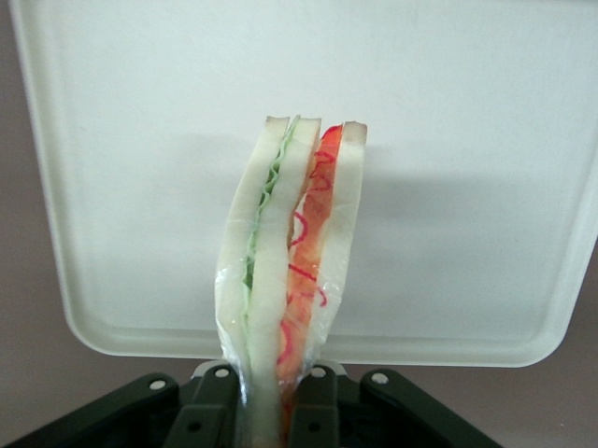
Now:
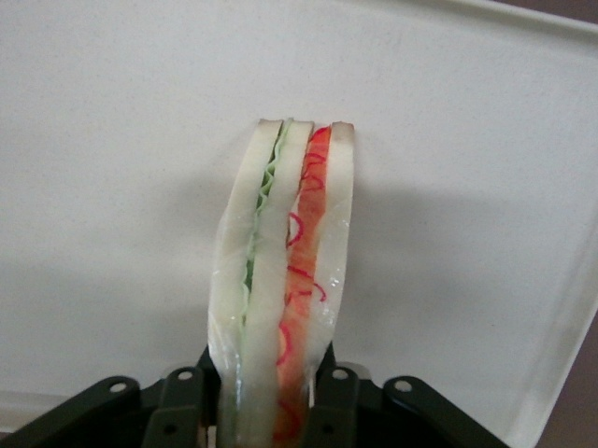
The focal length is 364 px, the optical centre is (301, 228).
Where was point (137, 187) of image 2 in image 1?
[228, 159]
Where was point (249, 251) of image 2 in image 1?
moved
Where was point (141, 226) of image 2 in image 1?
[232, 189]
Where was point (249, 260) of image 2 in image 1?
moved
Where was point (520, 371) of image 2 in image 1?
[543, 278]
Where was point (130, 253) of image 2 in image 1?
[225, 211]
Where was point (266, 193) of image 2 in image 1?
moved
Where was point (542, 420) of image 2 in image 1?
[565, 319]
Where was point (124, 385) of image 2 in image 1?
on the gripper
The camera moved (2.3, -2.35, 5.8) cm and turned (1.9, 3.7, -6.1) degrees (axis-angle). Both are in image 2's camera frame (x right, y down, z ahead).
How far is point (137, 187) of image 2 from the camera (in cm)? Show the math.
Same point in image 1: (228, 159)
Lens distortion: small
Without the rotation = (228, 159) rotated by (-1.9, -3.7, 6.1) degrees = (211, 162)
Shift in x = 211 - 137 = 74 px
Pixels from centre = 211 - 301 = -90 px
Depth = (focal length * move right - pixels from centre * move ahead) / shift = (364 * 2.3 - (-90) * 5.8) / 74 = (837.2 - (-522)) / 74 = 1359.2 / 74 = 18.4 cm
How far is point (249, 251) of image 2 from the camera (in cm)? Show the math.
Same point in image 1: it moved, so can't triangulate
Depth: about 13.1 cm
